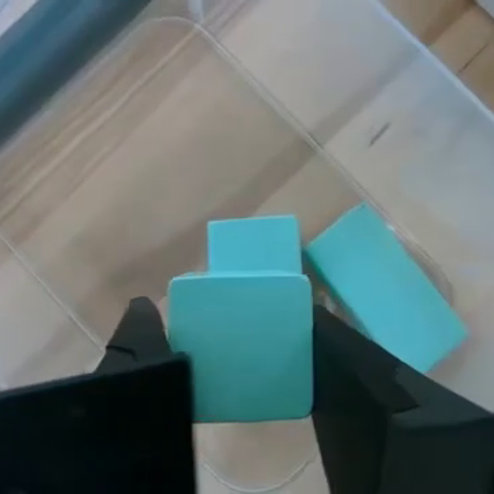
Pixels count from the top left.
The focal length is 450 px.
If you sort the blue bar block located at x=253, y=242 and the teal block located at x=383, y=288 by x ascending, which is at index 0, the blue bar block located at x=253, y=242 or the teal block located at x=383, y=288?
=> the blue bar block
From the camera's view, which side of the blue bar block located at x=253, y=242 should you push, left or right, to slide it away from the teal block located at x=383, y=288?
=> right
